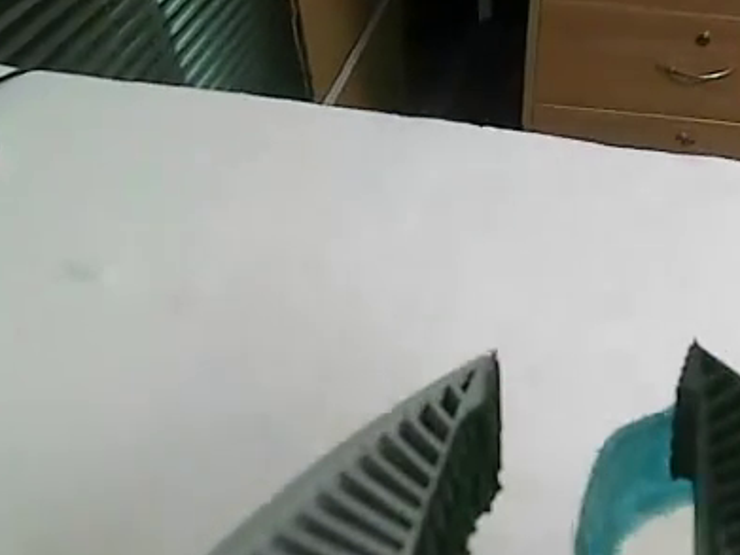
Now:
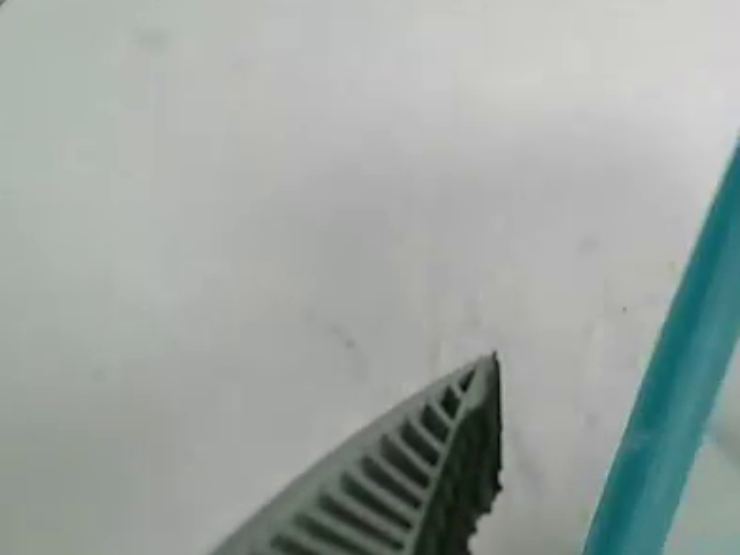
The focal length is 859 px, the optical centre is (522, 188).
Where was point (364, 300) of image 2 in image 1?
out of view
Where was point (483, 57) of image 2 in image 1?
[441, 310]
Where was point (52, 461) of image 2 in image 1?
out of view
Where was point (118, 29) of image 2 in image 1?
[44, 254]
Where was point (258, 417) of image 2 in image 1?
out of view
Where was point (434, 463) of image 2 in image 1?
on the gripper
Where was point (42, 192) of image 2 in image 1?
out of view
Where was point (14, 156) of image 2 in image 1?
out of view
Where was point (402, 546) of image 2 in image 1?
on the gripper
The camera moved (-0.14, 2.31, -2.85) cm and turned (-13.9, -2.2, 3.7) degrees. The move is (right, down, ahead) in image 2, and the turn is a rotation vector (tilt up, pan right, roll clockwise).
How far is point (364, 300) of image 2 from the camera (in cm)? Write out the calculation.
Match in image 1: out of view, so can't triangulate
Depth by eye ≈ 33.0 cm
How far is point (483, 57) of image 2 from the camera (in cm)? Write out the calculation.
Match in image 1: (441, 310)
Lens distortion: small
Corrected for the turn = (441, 310) rotated by (13.9, 2.2, -3.7) degrees = (476, 104)
Parallax in y = 104 - 57 = 47 px
Pixels from centre = 104 - 188 = -84 px
Depth = (focal length · move down - pixels from centre · move ahead) / parallax = (859 · 2.31 - (-84) · (-2.85)) / 47 = (1984.29 - 239.4) / 47 = 1744.89 / 47 = 37.1 cm
